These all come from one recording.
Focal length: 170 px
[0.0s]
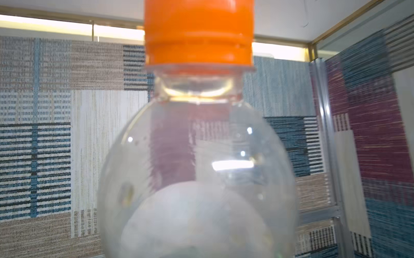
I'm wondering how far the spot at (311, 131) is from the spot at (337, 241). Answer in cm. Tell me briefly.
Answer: That's roughly 40.4 cm.
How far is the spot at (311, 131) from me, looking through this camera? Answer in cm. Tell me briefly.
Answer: I'd say 72.3 cm.
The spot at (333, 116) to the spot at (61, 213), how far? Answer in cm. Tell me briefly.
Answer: Best guess: 95.1 cm.
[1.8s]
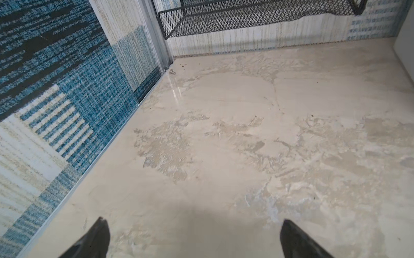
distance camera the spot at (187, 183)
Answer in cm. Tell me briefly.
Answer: That's 21.0 cm.
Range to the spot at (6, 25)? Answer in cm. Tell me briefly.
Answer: I'd estimate 20.3 cm.
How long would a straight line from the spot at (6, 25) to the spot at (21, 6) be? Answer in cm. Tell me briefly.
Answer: It comes to 3.3 cm.
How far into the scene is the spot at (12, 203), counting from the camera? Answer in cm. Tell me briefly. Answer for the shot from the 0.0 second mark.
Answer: Roughly 37.6 cm from the viewpoint.
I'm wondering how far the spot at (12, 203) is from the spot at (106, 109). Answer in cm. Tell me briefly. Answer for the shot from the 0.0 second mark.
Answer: Somewhere around 29.5 cm.
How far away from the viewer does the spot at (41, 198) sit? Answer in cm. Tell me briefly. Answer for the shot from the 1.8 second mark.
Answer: About 25.4 cm from the camera.
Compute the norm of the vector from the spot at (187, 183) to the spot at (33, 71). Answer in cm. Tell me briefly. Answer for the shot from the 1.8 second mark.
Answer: Around 26.8 cm.
